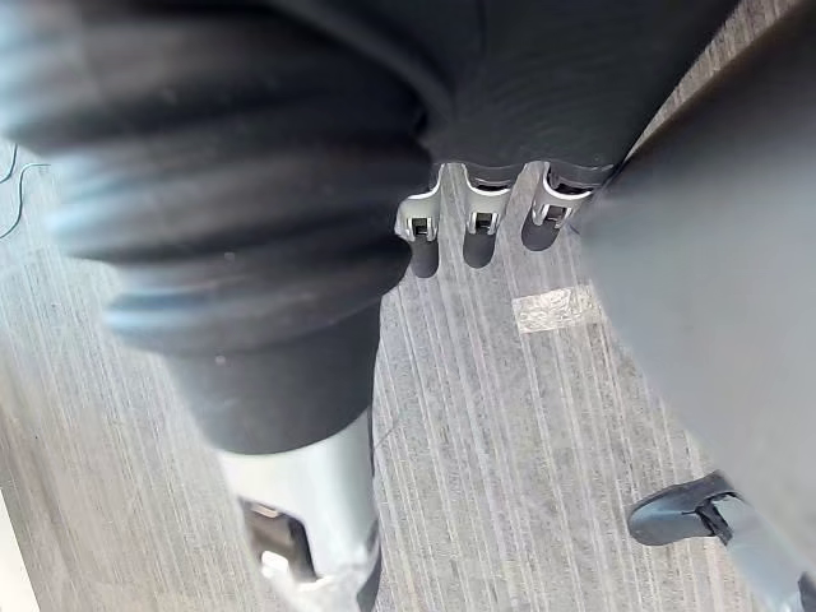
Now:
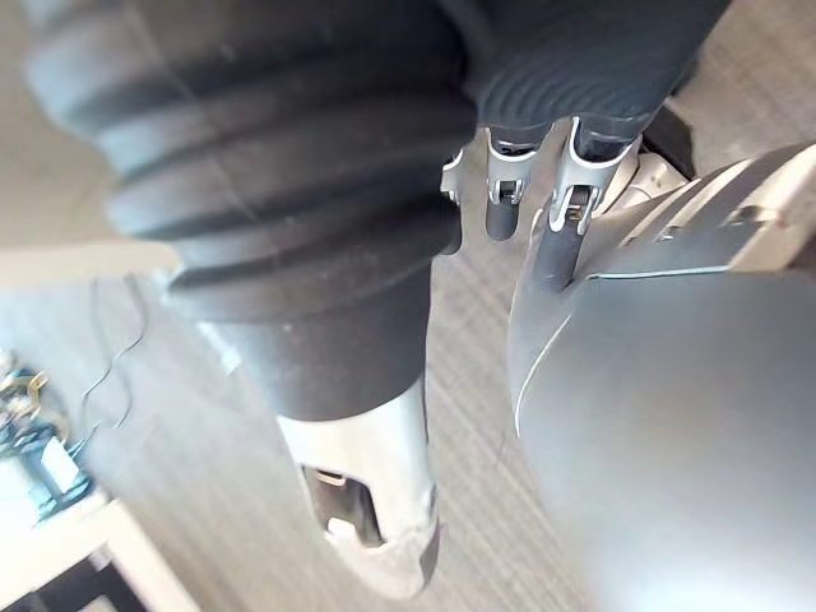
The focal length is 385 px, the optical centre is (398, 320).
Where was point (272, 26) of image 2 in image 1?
on the gripper
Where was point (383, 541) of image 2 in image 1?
moved
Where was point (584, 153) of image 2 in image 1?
moved
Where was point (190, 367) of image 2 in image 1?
hidden
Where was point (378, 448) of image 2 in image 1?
moved
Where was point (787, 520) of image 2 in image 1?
out of view
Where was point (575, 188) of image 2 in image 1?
moved
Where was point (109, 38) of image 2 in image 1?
on the gripper
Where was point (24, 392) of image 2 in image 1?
out of view
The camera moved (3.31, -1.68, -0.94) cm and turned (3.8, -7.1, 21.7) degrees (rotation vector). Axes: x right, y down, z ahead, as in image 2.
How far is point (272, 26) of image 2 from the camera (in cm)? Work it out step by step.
Same point in image 1: it moves with the camera, so can't triangulate
Estimated depth ≈ 3.9 cm
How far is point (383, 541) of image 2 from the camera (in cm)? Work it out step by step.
Same point in image 1: it moved, so can't triangulate
Estimated depth ≈ 8.0 cm
